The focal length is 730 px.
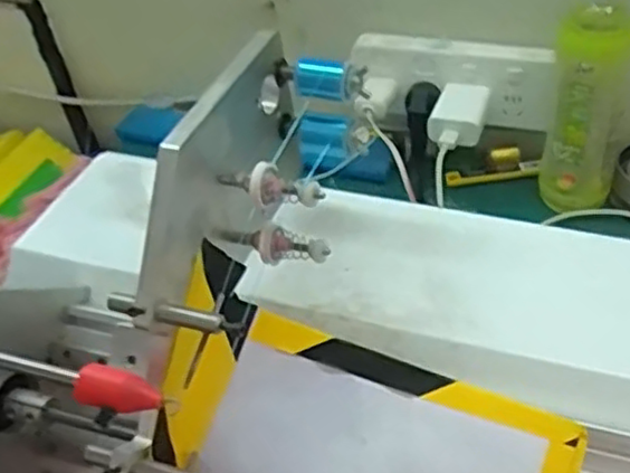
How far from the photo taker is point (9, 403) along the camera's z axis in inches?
17.42

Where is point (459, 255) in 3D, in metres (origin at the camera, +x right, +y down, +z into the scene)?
(0.090, 0.012, 0.450)

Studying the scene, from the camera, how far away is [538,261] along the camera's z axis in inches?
17.23

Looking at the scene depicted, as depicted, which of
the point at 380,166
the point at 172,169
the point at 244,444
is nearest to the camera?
the point at 172,169

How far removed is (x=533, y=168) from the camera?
707 millimetres

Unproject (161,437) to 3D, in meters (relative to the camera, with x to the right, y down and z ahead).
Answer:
(-0.078, 0.103, 0.375)

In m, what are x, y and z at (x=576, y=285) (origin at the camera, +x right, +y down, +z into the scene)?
(0.156, 0.029, 0.423)

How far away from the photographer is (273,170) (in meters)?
0.395

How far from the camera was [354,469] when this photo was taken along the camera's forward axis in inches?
14.51

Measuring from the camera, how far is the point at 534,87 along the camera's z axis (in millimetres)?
665

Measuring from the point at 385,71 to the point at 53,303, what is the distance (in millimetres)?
384

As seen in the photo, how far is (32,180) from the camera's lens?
2.759 ft

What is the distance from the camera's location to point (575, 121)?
1.982 ft

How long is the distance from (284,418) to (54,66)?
673 millimetres

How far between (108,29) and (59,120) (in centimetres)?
12.9

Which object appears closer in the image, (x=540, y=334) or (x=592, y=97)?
(x=540, y=334)

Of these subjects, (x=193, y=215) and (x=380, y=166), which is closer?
(x=193, y=215)

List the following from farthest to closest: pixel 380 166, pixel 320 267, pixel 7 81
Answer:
1. pixel 7 81
2. pixel 380 166
3. pixel 320 267

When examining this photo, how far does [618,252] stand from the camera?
433 millimetres

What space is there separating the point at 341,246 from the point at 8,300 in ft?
0.649

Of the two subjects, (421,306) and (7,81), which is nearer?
(421,306)

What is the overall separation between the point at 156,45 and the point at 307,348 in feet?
2.279

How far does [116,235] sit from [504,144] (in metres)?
0.394
